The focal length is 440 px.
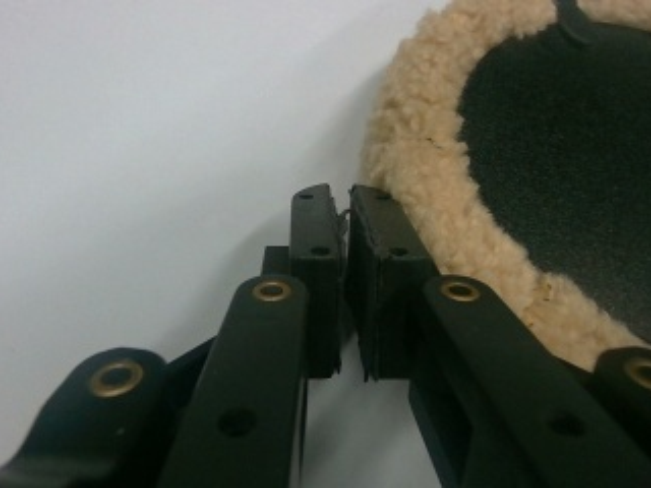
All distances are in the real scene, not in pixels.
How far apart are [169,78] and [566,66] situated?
123 mm

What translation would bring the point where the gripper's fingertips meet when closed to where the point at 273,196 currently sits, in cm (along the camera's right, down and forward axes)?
(-1.6, -0.9, 1.4)

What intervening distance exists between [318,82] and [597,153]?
8.5 cm

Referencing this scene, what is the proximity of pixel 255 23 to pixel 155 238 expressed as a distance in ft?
0.29

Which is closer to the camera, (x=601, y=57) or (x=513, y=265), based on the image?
(x=513, y=265)

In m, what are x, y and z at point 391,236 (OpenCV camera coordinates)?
(0.013, -0.001, 0.085)

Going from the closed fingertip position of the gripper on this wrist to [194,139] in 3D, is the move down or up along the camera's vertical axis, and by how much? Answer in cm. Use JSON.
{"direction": "up", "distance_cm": 2.6}

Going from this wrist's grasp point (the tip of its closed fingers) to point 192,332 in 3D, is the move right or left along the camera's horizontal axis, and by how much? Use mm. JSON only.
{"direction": "left", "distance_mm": 33}

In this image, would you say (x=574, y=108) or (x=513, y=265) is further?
(x=574, y=108)

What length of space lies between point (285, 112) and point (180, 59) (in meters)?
0.04

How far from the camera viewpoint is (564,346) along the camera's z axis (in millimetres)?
99

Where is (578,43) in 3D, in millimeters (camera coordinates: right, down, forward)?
(79, -62, 139)

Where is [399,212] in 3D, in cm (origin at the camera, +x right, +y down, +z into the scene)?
(1.6, -0.7, 9.5)

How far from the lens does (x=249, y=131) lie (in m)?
0.13

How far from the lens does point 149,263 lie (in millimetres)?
109

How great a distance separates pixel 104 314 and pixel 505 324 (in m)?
0.09

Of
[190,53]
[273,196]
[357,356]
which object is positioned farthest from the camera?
[190,53]

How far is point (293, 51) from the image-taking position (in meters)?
0.15

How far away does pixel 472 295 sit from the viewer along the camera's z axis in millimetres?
74

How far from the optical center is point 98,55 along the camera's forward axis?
0.459ft

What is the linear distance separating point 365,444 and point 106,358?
0.06 meters

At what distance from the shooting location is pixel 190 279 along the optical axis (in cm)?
10.9

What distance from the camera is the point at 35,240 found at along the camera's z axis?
10.9cm

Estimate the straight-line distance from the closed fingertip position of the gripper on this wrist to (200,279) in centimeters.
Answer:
3.5

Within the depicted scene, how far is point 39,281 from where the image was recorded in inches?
4.12

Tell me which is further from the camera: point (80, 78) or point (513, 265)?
point (80, 78)

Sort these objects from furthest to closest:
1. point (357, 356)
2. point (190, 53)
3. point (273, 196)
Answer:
point (190, 53)
point (273, 196)
point (357, 356)
